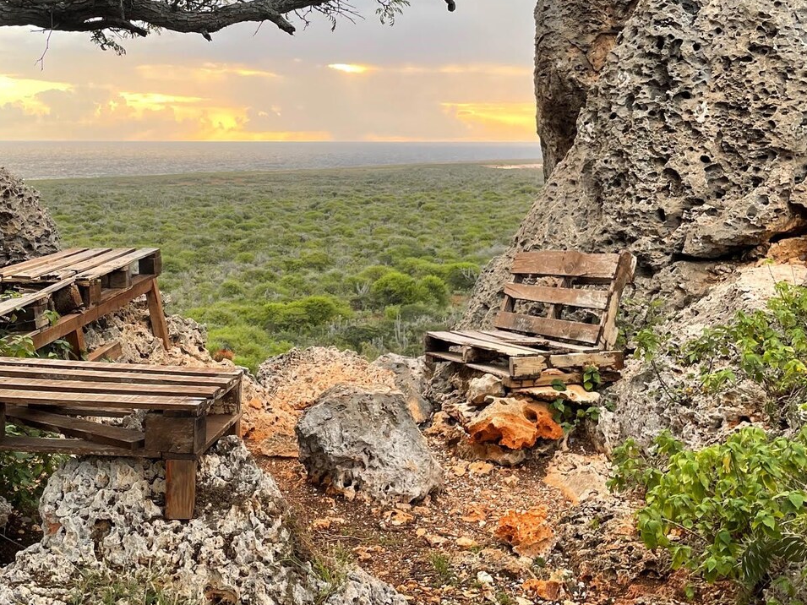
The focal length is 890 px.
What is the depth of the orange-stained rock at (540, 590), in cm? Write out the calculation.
Edges: (522, 588), (563, 590)
Physical size ~ 20.7 cm
Size in the image = sqrt((563 - 522)**2 + (590 - 588)**2) = 41 px
Depth = focal length * physical size / size in the image = 890 * 20.7 / 41 = 449.3 cm
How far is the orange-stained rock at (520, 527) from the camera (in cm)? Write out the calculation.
Edges: (494, 532), (553, 532)
Physical size ~ 34.6 cm
Size in the image = 553 - 494 = 59 px
Depth = focal length * physical size / size in the image = 890 * 34.6 / 59 = 521.9 cm
